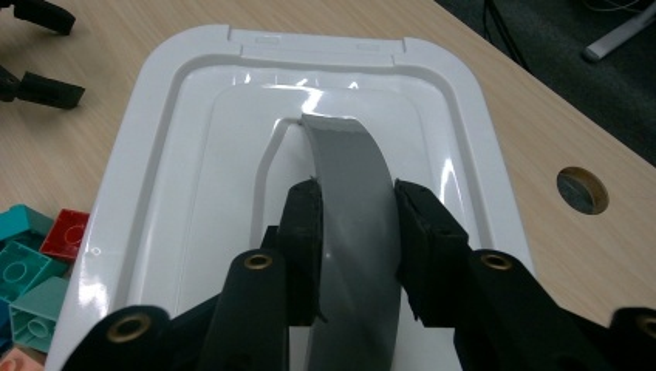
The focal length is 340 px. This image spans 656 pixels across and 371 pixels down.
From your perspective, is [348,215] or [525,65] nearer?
[348,215]

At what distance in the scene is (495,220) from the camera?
150mm

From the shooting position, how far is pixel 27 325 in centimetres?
20.3

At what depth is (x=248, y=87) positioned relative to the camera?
0.176 metres

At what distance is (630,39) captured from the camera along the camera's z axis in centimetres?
143.5

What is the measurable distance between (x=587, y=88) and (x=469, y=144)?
4.893 feet

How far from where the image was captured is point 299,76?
18.1 centimetres

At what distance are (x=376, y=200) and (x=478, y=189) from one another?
90 mm

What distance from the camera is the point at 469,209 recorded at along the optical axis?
16.2 centimetres

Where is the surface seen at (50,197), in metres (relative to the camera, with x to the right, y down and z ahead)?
(-0.214, 0.009, 0.258)

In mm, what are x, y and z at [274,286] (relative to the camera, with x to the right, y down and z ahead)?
(-10, 19, 62)

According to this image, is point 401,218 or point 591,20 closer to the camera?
point 401,218

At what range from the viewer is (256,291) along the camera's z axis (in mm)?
61

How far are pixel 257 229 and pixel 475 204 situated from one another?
103 mm

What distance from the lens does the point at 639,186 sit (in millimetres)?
323

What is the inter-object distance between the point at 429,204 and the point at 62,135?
12.60 inches

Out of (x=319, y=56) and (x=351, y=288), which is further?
(x=319, y=56)

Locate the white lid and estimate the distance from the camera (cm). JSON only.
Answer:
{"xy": [192, 155], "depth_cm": 16.0}
